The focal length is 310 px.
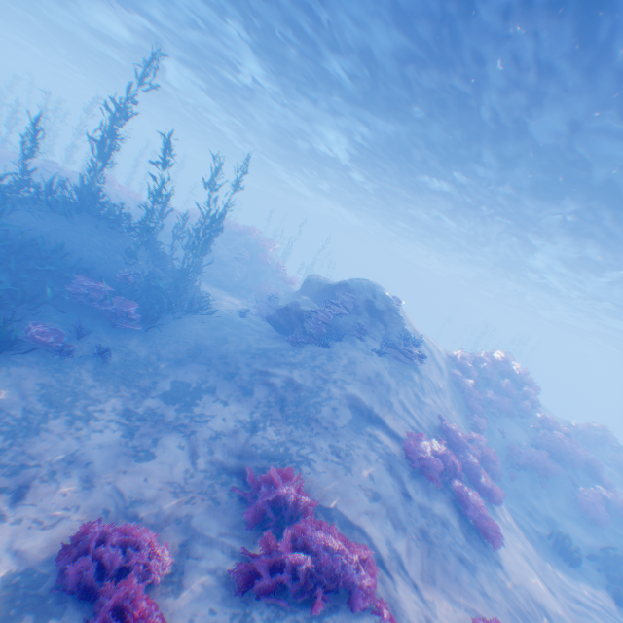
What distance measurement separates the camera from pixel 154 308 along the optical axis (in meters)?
12.1

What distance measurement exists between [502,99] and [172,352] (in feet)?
48.7

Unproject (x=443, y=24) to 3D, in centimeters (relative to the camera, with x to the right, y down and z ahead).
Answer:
(407, -884, 961)

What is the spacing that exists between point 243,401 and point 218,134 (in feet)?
127

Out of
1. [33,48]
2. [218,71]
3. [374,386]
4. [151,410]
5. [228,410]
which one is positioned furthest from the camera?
[33,48]

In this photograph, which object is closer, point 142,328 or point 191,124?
point 142,328

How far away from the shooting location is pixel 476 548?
25.8ft

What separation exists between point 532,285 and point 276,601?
132ft

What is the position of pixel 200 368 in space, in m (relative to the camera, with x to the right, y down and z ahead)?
(-3.70, 1.89, 10.34)

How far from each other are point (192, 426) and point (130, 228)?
8.19 meters

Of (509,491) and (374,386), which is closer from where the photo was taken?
(374,386)

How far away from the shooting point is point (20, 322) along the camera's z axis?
28.6 ft

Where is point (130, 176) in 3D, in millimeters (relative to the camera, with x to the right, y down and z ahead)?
(-20688, -15446, 35688)

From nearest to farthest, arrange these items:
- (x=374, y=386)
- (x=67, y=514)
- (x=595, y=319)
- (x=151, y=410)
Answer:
1. (x=67, y=514)
2. (x=151, y=410)
3. (x=374, y=386)
4. (x=595, y=319)

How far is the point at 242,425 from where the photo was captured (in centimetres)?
868

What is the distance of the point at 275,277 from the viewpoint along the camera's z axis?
23.7m

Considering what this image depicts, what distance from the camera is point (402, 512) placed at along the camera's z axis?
7.54m

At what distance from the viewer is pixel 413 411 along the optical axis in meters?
11.5

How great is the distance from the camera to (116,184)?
22.3m

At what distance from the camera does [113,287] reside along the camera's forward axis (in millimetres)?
11188

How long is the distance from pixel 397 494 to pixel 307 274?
3226 cm

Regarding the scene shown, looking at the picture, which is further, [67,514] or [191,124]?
[191,124]

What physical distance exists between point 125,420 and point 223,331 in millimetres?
5700
